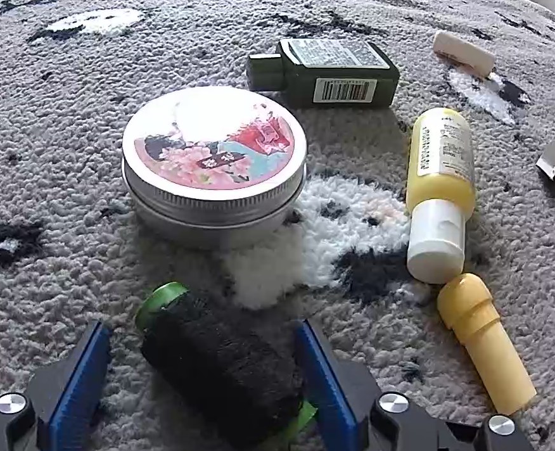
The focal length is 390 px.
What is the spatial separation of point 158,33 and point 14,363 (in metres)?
0.230

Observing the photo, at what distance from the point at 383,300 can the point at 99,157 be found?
0.133 m

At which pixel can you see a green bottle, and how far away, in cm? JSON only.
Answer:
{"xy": [329, 71], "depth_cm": 18.9}

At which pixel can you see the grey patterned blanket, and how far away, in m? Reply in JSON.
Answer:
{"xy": [51, 87], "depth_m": 0.192}

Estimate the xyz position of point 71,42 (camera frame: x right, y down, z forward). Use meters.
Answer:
(-0.141, -0.133, 0.228)

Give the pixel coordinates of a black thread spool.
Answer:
(222,372)

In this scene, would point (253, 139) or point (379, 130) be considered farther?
point (379, 130)

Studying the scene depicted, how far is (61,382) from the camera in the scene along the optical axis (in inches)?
3.01

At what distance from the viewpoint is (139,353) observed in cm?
11.0

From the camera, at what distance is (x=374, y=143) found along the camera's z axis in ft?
0.631

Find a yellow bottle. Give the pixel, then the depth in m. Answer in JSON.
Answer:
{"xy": [440, 176], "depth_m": 0.149}

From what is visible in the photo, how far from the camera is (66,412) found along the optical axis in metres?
0.069

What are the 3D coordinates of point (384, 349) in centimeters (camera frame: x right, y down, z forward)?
(3.8, 4.1, 12.6)

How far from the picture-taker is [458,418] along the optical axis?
113 mm

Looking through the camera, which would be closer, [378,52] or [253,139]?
[253,139]

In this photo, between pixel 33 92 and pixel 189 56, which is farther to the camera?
pixel 189 56

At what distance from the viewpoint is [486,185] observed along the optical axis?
19.0cm

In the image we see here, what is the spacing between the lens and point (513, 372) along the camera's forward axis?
0.371 feet

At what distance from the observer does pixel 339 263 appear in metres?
0.144

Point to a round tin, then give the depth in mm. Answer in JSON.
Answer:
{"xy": [212, 163], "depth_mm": 127}

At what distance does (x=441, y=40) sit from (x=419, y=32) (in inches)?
1.48

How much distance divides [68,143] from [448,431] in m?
0.186
